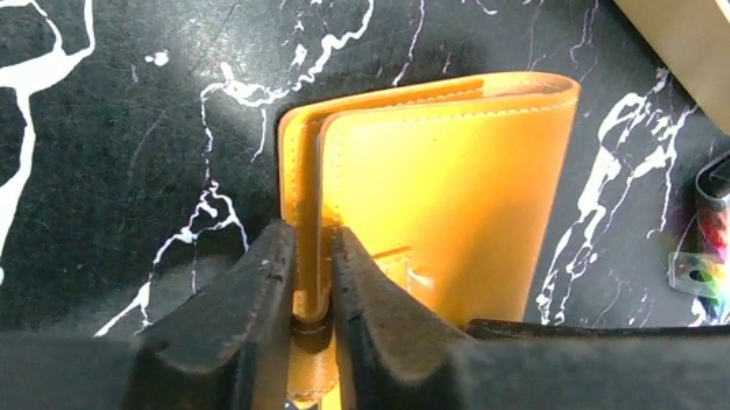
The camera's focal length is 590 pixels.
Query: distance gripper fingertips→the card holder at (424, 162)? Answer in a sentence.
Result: The distance from the fingertips to the card holder at (424, 162) is 34 millimetres.
